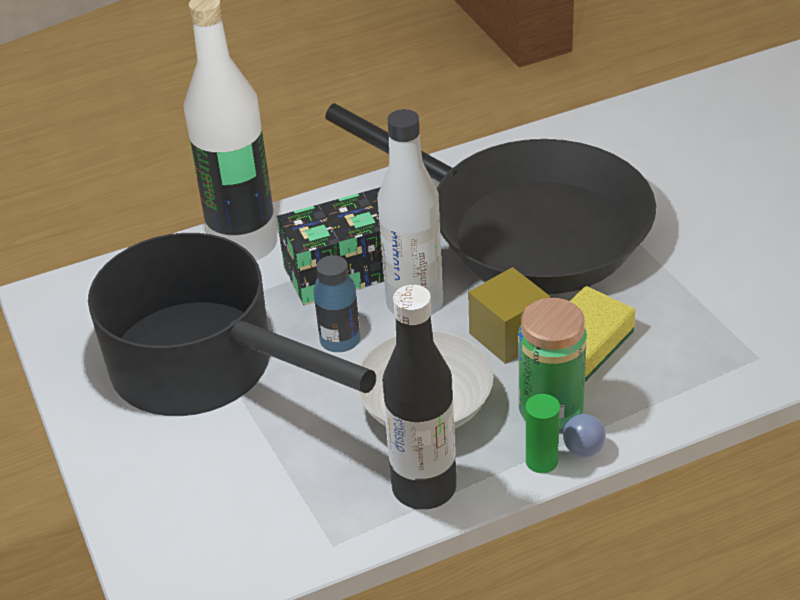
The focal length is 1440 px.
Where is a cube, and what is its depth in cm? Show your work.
Position in the image: (501, 312)
Opposite edges: (479, 341), (527, 280)
Size in pixels = sqrt((527 - 479)^2 + (341 - 280)^2) = 78 px
Physical size ≈ 7.9 cm
Depth = focal length * physical size / size in pixels = 1440 * 7.9 / 78 = 145.8 cm
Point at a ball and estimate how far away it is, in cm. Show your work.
Position in the image: (584, 435)
Opposite edges: (563, 435), (605, 435)
Size in pixels = 605 - 563 = 42 px
Physical size ≈ 3.8 cm
Depth = focal length * physical size / size in pixels = 1440 * 3.8 / 42 = 130.3 cm
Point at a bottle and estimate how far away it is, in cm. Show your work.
Position in the image: (409, 215)
Opposite edges: (379, 213), (438, 210)
Size in pixels = sqrt((438 - 379)^2 + (213 - 210)^2) = 59 px
Physical size ≈ 5.8 cm
Depth = focal length * physical size / size in pixels = 1440 * 5.8 / 59 = 141.6 cm
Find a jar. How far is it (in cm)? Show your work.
Position in the image: (553, 355)
Opposite edges: (519, 362), (585, 363)
Size in pixels = sqrt((585 - 519)^2 + (363 - 362)^2) = 66 px
Physical size ≈ 6.0 cm
Depth = focal length * physical size / size in pixels = 1440 * 6.0 / 66 = 130.9 cm
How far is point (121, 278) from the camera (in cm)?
146.4
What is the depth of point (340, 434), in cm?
138.0
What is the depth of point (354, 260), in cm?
150.7
